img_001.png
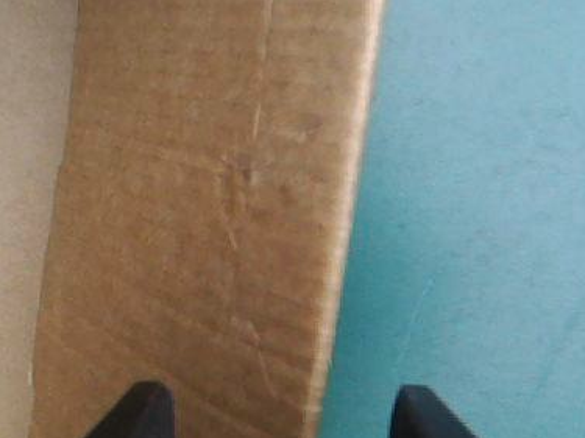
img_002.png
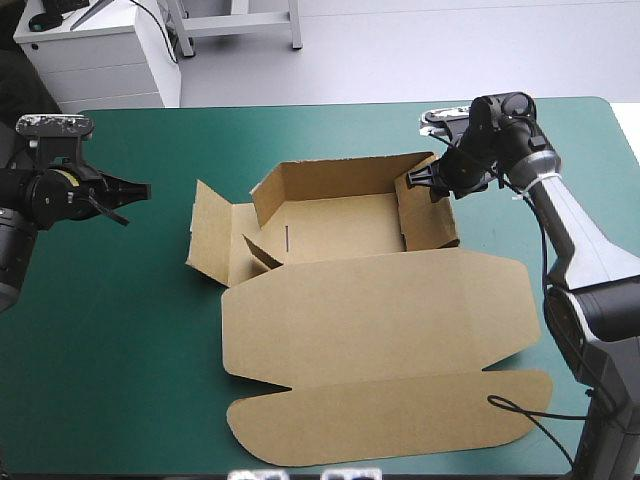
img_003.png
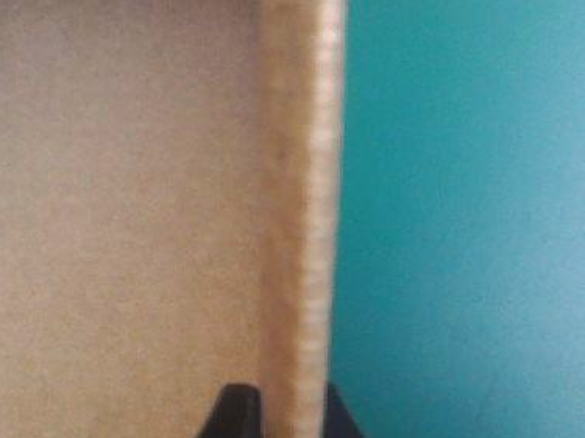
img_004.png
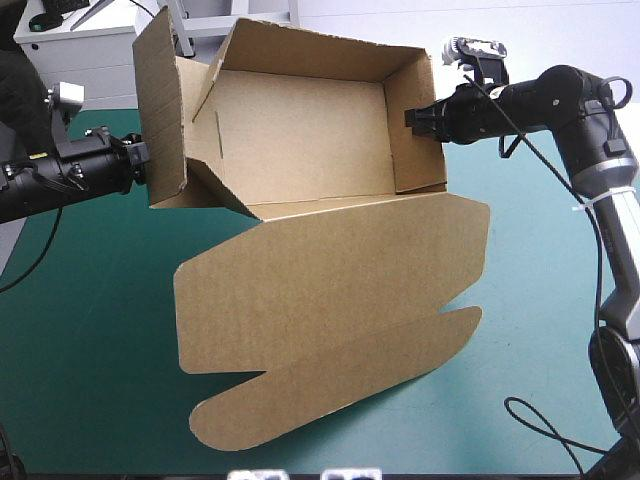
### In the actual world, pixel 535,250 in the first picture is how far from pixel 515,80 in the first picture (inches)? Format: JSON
{"answer_in": 1.9}

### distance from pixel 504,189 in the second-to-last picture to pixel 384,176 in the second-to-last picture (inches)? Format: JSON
{"answer_in": 2.6}

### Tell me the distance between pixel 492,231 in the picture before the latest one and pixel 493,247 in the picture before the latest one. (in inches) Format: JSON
{"answer_in": 0.3}

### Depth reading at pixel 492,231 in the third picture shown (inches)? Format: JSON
{"answer_in": 15.6}

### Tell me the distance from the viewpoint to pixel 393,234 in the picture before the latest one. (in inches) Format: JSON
{"answer_in": 16.3}

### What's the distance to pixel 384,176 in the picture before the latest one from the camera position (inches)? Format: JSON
{"answer_in": 16.9}

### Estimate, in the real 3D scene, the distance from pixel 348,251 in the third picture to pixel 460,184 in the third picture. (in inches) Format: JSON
{"answer_in": 2.7}

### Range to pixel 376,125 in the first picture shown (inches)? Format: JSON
{"answer_in": 8.7}

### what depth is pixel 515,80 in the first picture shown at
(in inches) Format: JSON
{"answer_in": 8.6}

